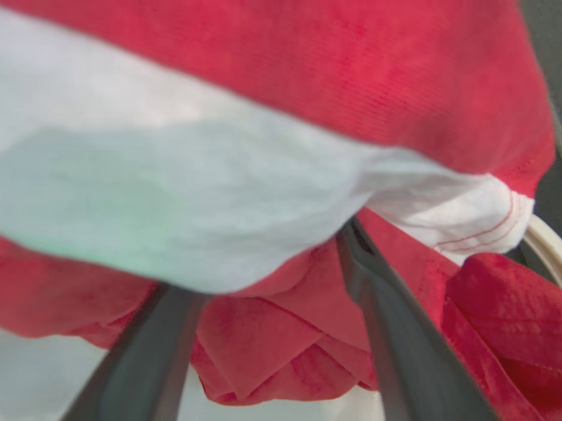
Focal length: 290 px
<question>10 centimetres: is pixel 191,408 farther than that from the camera? True or false?</question>
<answer>True.</answer>
<question>Tell me how far into the scene pixel 359,397 sits, measured from the camera. Round it.</question>
<answer>The depth is 18 centimetres.</answer>
<question>Nearer to camera: pixel 556,101, or pixel 75,358?</question>
<answer>Pixel 75,358, by the look of it.</answer>
<question>What's the camera's distance to pixel 349,245? Round it.</question>
<answer>9 centimetres or so.</answer>
<question>Distance between pixel 359,397 and pixel 349,245 please
Round it.</question>
<answer>Best guess: 15 centimetres.</answer>
